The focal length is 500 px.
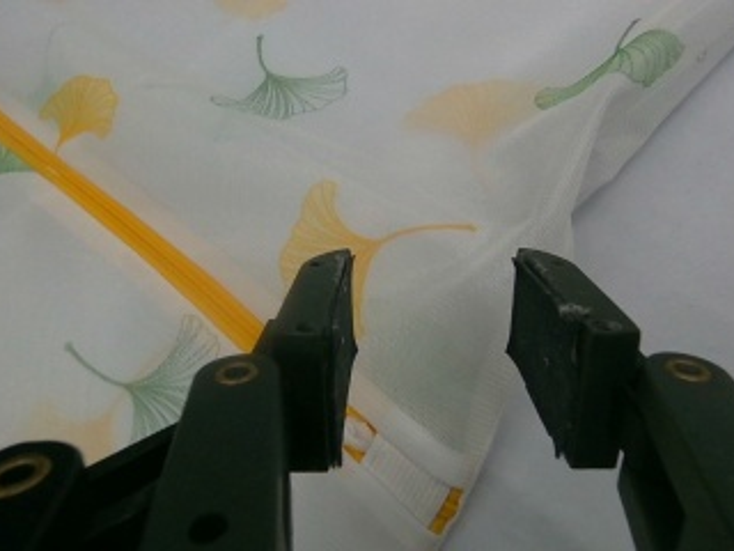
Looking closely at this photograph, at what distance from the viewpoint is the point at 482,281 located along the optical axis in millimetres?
142

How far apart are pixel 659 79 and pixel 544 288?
5.03 inches

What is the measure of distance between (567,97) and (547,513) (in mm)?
138

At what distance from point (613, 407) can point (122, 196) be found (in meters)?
0.196

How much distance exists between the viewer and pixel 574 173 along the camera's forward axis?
0.500 ft

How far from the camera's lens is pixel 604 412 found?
74 mm

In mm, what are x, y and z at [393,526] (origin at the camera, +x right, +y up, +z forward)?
(7, -68, 134)

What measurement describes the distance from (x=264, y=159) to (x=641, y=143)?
137mm

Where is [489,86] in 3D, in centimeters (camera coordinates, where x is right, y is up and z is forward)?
(4.7, 7.2, 18.6)

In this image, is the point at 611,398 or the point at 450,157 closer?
the point at 611,398

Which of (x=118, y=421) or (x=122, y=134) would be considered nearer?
(x=118, y=421)

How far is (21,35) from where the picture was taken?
0.268 metres

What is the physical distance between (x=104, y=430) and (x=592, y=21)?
0.229 metres

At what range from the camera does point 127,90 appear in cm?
23.2

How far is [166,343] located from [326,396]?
11.7cm

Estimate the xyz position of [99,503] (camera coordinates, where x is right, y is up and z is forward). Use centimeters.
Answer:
(-3.2, -2.8, 6.3)

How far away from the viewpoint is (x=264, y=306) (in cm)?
17.0

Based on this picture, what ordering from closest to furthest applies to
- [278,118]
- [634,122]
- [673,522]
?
[673,522] → [634,122] → [278,118]

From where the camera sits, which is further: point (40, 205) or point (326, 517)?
point (40, 205)

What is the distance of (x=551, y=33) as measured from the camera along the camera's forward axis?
189 millimetres

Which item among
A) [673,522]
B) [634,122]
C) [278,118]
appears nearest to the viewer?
[673,522]

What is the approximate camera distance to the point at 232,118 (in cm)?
20.9

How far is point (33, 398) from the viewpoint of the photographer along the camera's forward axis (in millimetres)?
180
